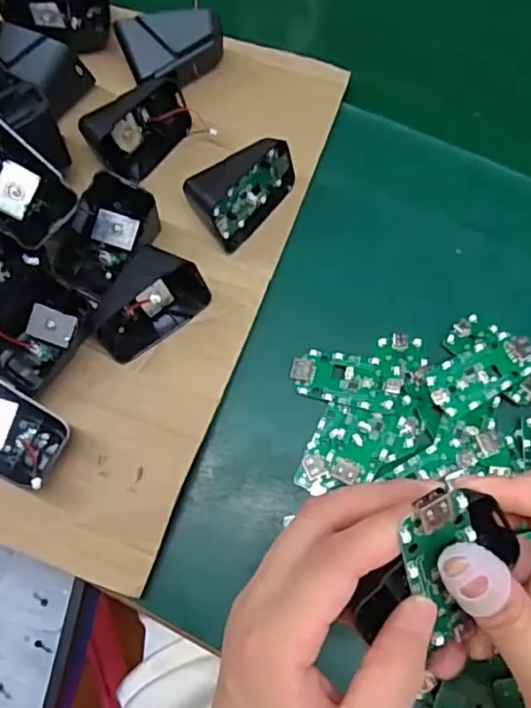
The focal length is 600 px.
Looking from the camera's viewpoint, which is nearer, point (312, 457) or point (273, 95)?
point (312, 457)

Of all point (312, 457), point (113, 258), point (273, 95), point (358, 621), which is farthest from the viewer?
point (273, 95)

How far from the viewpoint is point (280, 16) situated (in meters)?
1.424

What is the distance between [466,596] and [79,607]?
15.62 inches

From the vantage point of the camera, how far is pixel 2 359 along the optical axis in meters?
0.363

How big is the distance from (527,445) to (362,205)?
0.185 metres

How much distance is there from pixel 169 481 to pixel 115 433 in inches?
1.81

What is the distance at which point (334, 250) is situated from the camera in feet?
1.297

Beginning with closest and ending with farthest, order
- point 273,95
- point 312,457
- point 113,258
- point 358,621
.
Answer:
point 358,621 < point 312,457 < point 113,258 < point 273,95

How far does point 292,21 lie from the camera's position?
56.35 inches

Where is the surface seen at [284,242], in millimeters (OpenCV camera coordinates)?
(12, -72, 393)

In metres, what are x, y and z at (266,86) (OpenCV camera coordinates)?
(0.001, -0.184, 0.423)

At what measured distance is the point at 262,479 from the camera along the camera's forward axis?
13.61 inches

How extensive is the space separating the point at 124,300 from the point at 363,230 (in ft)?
0.535

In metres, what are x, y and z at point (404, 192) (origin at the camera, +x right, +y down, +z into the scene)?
(0.092, -0.107, 0.402)

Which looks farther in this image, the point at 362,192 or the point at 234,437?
the point at 362,192

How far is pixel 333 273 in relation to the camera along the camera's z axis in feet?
1.280

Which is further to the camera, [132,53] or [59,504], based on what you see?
[132,53]

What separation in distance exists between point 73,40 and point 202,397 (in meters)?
0.277

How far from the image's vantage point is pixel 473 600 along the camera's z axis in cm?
20.0

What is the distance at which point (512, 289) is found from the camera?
372 mm

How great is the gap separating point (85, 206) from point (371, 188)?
184mm

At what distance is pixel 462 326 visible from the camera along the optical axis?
0.366 meters
